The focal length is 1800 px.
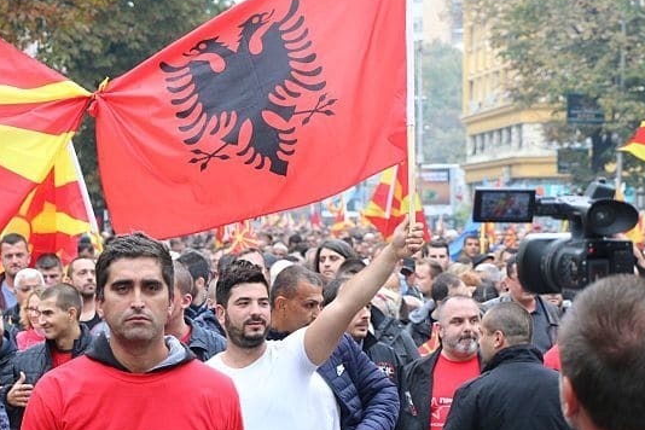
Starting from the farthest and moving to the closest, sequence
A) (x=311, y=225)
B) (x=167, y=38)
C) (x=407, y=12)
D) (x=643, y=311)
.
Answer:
(x=311, y=225)
(x=167, y=38)
(x=407, y=12)
(x=643, y=311)

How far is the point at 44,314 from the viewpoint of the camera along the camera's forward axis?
28.4ft

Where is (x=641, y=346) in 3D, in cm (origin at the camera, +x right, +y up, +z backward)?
(59, -24, -333)

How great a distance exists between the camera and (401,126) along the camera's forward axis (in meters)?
8.43

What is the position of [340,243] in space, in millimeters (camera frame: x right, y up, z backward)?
(123, -198, -12594)

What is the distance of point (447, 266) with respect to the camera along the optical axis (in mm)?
17499

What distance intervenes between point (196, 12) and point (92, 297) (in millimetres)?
28487

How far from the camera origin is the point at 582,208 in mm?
4992

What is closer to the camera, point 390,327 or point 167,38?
point 390,327

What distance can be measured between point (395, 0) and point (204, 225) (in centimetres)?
148

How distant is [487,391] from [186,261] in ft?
17.3

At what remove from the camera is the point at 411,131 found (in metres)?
7.90

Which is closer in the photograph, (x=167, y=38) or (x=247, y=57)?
(x=247, y=57)

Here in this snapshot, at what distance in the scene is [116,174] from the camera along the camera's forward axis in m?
8.92

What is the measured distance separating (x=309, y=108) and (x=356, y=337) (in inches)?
48.7

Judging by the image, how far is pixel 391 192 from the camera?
70.6ft

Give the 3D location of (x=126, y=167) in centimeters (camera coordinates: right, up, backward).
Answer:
(-97, 24, -891)

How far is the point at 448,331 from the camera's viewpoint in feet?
29.5

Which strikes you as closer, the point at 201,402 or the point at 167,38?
the point at 201,402

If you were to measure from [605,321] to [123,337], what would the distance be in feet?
7.60

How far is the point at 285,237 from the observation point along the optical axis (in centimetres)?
3984

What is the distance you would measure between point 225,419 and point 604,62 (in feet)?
155

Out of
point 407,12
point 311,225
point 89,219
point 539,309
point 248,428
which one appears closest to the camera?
point 248,428
